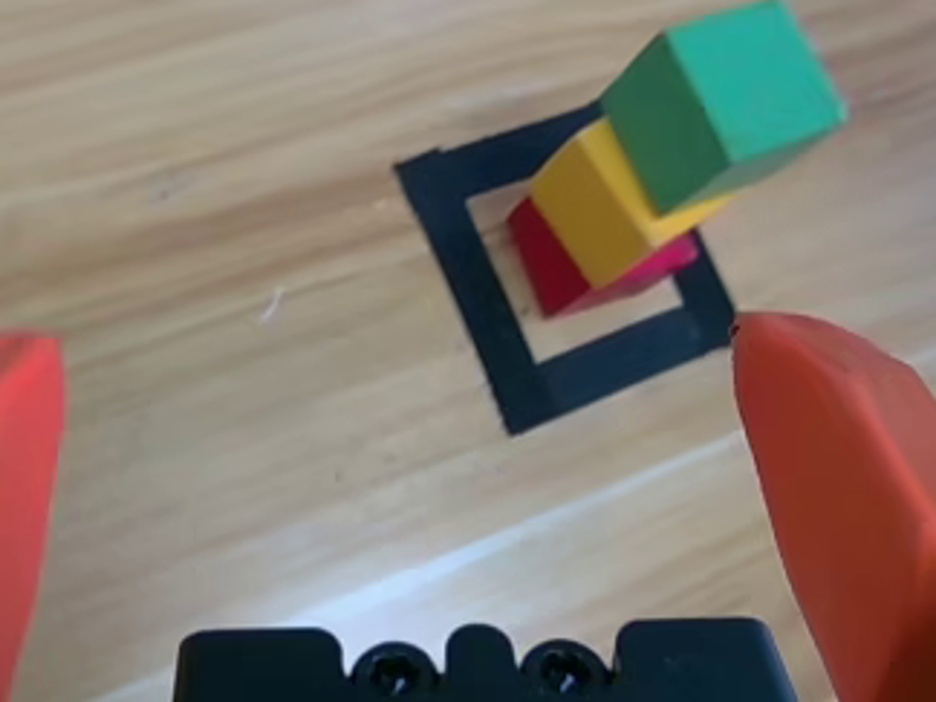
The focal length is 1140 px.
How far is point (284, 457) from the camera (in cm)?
36.4
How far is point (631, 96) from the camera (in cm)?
31.6
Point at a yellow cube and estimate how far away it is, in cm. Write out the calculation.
Location: (587, 192)
Edge pixels: (582, 131), (662, 244)
Apparent size = sqrt((662 - 582)^2 + (244 - 131)^2) = 138 px
Actual size: about 4.0 cm
Depth = focal length * actual size / apparent size = 1140 * 4.0 / 138 = 33.0 cm
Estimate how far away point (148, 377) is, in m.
0.363
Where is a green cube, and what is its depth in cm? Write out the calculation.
Location: (729, 91)
Edge pixels: (624, 148), (815, 53)
Apparent size = sqrt((815 - 624)^2 + (148 - 53)^2) = 213 px
Actual size: about 5.6 cm
Depth = focal length * actual size / apparent size = 1140 * 5.6 / 213 = 30.0 cm
